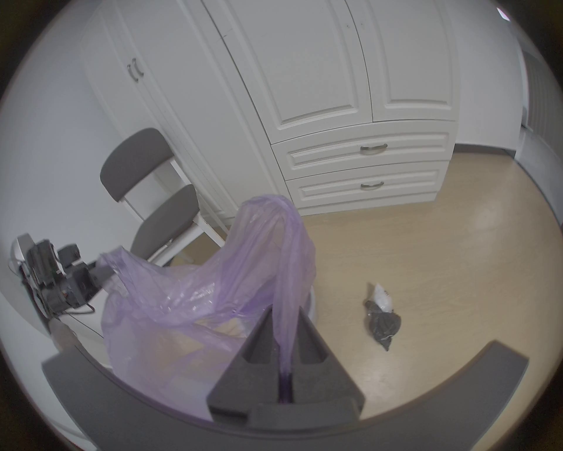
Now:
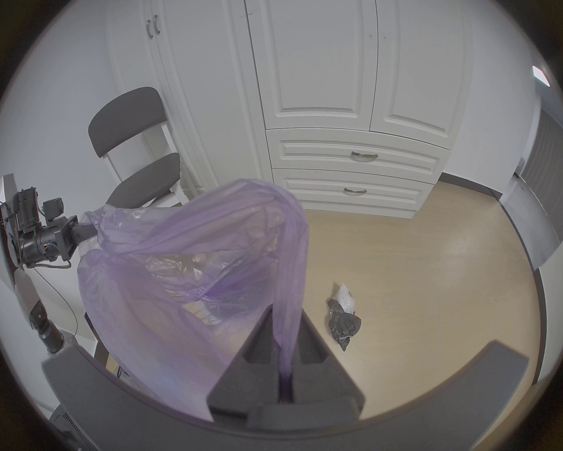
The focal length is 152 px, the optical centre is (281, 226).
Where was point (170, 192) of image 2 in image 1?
[193, 223]
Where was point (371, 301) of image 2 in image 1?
[408, 295]
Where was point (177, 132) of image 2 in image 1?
[186, 164]
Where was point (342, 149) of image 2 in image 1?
[350, 147]
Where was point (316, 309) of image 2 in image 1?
[354, 313]
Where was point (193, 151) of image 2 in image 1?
[205, 179]
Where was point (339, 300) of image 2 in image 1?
[376, 300]
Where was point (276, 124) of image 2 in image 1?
[280, 137]
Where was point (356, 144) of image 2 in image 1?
[363, 138]
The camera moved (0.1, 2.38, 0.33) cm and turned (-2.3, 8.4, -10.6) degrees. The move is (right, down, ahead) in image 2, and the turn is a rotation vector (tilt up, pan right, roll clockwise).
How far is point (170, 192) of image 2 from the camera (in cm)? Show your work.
In image 1: (193, 223)
Lens distortion: too large to triangulate
Depth by eye ≈ 43.5 cm
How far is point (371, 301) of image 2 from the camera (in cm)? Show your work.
In image 1: (408, 295)
Lens distortion: too large to triangulate
Depth by eye ≈ 50.4 cm
